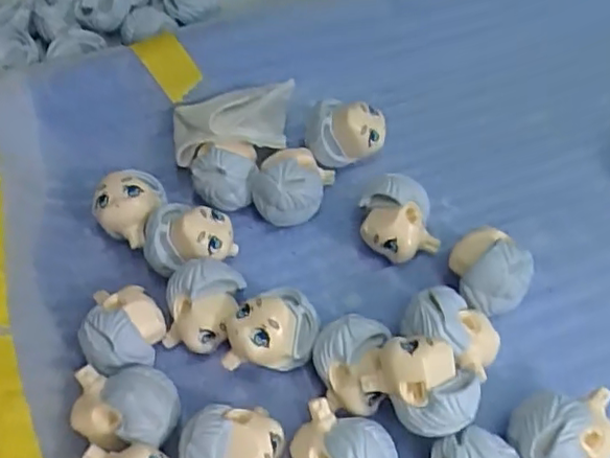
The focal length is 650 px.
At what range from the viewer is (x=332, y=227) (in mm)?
226

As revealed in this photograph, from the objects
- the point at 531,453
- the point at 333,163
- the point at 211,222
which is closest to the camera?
the point at 531,453

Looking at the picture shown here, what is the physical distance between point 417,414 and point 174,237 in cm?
9.4

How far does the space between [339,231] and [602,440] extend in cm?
10.3

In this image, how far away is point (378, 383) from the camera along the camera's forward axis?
0.569ft

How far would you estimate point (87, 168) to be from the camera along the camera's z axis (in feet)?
0.788

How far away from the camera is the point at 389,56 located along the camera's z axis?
25.6 cm

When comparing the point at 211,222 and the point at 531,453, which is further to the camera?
the point at 211,222

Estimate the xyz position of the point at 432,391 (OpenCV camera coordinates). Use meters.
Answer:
(0.032, 0.041, 0.162)

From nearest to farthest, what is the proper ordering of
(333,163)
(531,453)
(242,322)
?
(531,453) < (242,322) < (333,163)

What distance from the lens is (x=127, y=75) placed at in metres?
0.238

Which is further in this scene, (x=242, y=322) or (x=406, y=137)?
(x=406, y=137)

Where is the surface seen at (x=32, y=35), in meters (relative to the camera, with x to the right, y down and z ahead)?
(-0.113, -0.080, 0.274)

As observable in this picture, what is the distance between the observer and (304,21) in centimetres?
24.2

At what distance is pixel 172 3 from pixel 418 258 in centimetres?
15.8

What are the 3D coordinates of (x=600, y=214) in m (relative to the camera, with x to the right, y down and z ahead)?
(0.100, -0.005, 0.216)

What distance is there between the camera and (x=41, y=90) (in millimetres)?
238

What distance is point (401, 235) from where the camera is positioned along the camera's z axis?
0.203 meters

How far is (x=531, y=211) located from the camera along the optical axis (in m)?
0.219

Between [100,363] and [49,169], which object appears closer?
[100,363]

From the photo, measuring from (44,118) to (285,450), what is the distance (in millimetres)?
145

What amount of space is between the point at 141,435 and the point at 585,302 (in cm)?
13.9

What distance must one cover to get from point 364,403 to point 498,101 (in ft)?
0.438
